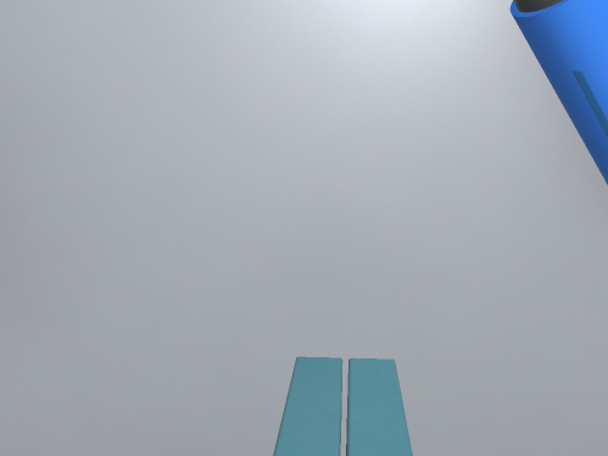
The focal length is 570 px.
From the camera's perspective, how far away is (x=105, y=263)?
0.137 m

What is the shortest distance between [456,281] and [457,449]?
0.224 ft

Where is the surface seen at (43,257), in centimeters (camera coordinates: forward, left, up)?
(13.6, 5.9, -0.7)

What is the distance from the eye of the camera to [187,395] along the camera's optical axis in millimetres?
163

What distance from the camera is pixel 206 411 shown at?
0.167m

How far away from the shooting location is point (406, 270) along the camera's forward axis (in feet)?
0.449

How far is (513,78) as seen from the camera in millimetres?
109

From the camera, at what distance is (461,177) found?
122mm

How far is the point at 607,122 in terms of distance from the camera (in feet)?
0.318

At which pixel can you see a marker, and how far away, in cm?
(601,68), 9.0 cm

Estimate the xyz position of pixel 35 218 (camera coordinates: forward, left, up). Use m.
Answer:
(0.130, 0.058, 0.002)

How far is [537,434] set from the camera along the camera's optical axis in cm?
17.3
